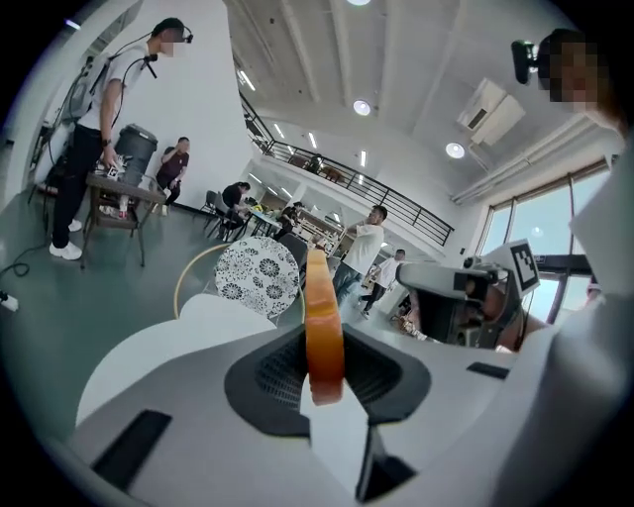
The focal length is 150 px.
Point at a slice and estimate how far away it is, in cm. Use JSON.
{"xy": [323, 326], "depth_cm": 9.1}
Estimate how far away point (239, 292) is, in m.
0.659
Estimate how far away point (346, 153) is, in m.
4.907
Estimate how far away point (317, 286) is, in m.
0.115
